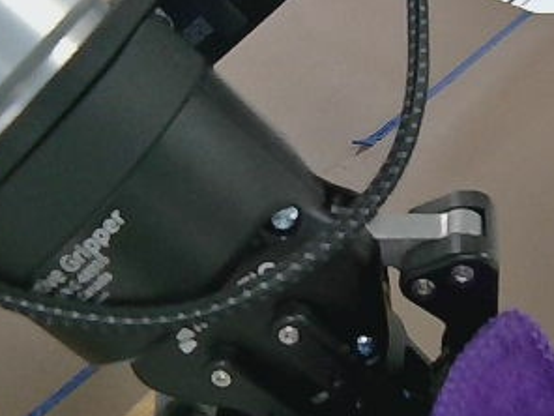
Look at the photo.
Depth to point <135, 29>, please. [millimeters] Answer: 196 mm
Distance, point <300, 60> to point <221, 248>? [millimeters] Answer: 685 mm
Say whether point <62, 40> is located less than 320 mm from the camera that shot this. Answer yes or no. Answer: yes
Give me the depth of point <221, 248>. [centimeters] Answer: 20.6 cm
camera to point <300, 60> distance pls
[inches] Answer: 34.3 in
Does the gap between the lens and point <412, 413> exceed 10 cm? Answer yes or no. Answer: yes
